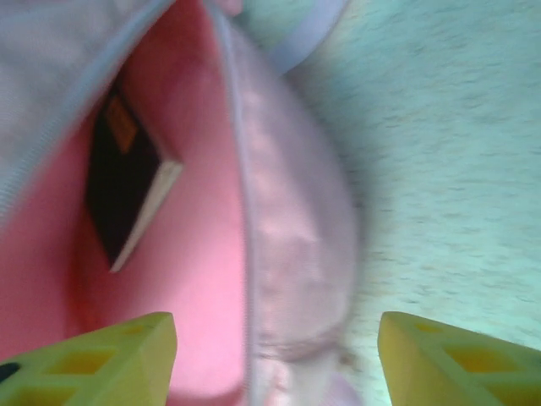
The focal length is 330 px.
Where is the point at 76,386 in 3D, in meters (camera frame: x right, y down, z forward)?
(-0.034, 0.032, 0.057)

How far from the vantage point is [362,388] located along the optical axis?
208 mm

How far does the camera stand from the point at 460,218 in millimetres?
182

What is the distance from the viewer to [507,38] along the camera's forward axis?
175mm

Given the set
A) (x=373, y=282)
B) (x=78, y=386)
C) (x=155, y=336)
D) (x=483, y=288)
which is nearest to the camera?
(x=78, y=386)

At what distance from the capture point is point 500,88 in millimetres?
175

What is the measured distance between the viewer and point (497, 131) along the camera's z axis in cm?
17.5

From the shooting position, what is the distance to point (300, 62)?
258 millimetres

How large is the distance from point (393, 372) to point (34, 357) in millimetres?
83

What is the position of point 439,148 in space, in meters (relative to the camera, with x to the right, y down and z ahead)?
(0.098, -0.034, 0.192)

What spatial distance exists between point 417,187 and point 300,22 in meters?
0.162

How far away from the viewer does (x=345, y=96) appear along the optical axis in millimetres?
232

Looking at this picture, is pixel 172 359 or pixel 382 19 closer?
pixel 172 359

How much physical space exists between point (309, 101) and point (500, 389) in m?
0.223

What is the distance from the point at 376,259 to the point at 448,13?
0.153 m

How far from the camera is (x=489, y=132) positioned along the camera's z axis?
17.7 cm

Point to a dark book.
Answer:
(127, 190)
